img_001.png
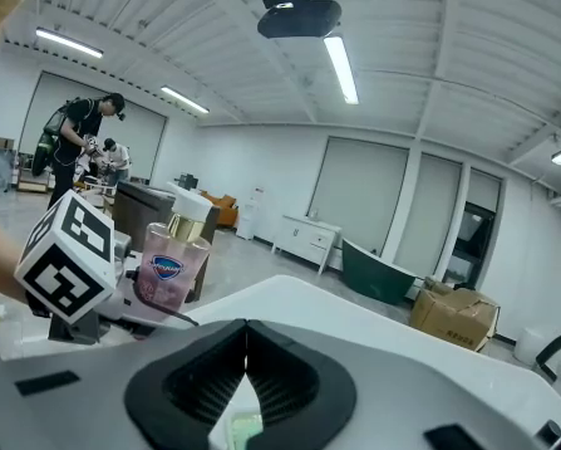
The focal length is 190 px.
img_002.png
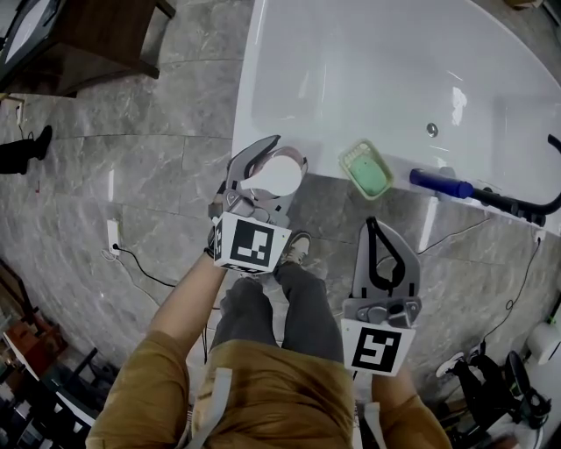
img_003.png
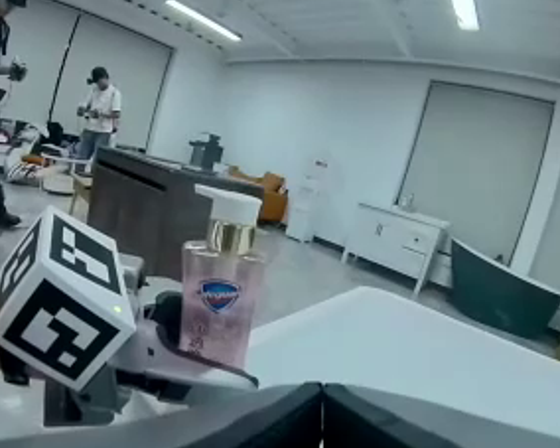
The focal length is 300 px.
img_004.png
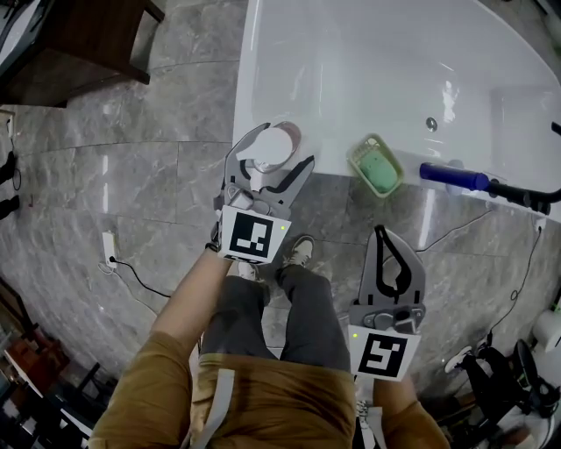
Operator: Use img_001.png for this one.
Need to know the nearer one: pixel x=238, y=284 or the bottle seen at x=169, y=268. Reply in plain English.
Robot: For pixel x=238, y=284 versus the bottle seen at x=169, y=268, closer to the camera is the bottle seen at x=169, y=268.
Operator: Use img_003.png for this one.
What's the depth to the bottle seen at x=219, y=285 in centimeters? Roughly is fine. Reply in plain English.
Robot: The estimated depth of the bottle seen at x=219, y=285 from the camera is 21 cm.
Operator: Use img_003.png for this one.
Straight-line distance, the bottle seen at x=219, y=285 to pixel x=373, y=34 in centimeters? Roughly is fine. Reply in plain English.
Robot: Pixel x=373, y=34 lies at a distance from the bottle seen at x=219, y=285 of about 398 cm.
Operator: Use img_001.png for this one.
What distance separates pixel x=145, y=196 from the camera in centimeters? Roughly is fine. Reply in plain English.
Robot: The depth at pixel x=145, y=196 is 89 cm.
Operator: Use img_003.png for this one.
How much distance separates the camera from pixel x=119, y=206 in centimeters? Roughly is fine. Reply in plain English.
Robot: The image puts pixel x=119, y=206 at a depth of 119 cm.
